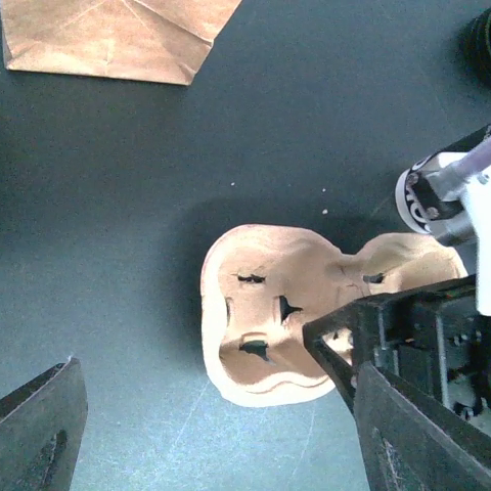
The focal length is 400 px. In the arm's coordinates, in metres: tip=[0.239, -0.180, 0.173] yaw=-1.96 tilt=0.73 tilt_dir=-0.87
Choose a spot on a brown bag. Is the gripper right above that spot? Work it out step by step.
Brown bag: pixel (134, 40)
Where the gripper would land: (120, 347)
Offset right in the image ≈ -0.008 m, after correcting for the viewing angle (in raw pixels, the point is right of the landing spot)
Offset up in the image ≈ 0.180 m
Image right, in the arm's axes = (cos(yaw), sin(yaw)) = (cos(-1.96), sin(-1.96)) = (-0.379, -0.925)
Image up, in the arm's axes = (-sin(yaw), cos(yaw)) = (0.925, -0.379)
Move = offset right · image right + offset up · image up = -0.008 · (-0.379, -0.925) + 0.180 · (0.925, -0.379) = (0.170, -0.061) m
Target = tip + move = (0.239, -0.180) + (0.170, -0.061) = (0.409, -0.241) m
Distance to move = √(0.170² + (-0.061)²) = 0.181 m
Lined up (within 0.02 m)? 0.181 ≥ 0.02, so no
